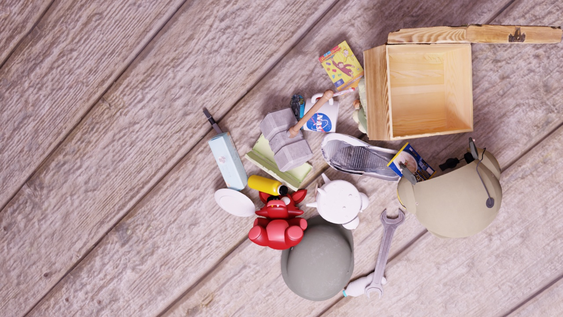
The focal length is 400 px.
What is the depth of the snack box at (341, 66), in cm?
115.2
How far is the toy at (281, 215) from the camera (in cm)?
118.0
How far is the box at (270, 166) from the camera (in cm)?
120.2
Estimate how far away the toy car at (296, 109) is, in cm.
119.1
